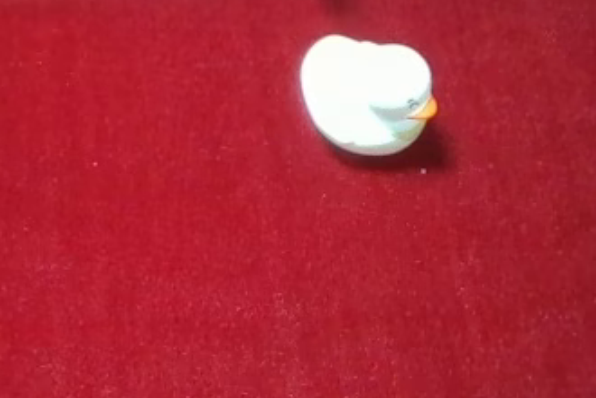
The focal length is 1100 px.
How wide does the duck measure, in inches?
Around 2.0 in, I'd say.
